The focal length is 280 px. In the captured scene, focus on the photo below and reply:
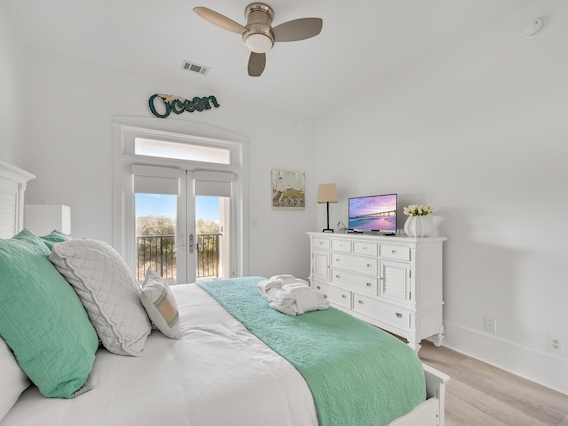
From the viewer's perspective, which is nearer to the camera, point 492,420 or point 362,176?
point 492,420

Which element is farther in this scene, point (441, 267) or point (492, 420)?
point (441, 267)

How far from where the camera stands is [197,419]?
77 cm

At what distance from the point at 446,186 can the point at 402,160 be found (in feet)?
1.95

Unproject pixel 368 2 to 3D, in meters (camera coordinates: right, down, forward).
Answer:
(0.66, -1.66, 2.21)

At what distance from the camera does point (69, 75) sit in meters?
2.82

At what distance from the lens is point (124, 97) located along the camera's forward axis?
310 cm

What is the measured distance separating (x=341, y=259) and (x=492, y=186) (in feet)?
5.25

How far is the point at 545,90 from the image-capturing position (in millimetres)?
2184

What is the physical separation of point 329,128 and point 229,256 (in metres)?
2.44

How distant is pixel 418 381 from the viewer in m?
1.19

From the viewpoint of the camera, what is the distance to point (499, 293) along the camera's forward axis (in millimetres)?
2427

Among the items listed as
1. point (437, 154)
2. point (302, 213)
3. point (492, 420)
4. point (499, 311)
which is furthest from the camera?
point (302, 213)

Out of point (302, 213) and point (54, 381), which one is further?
point (302, 213)

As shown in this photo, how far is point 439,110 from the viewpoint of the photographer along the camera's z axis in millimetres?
2883

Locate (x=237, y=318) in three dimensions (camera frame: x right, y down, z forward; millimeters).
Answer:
(-249, 561, 1476)

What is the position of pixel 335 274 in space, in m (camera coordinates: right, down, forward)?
(0.62, 0.74, 3.38)

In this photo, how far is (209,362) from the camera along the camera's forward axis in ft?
3.32

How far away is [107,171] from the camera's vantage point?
3.01m

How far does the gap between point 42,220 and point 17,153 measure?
0.77m

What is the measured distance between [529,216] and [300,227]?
271 centimetres

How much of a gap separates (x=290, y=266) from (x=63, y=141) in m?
3.18

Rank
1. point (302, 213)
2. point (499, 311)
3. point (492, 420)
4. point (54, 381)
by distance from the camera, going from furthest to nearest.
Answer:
point (302, 213), point (499, 311), point (492, 420), point (54, 381)
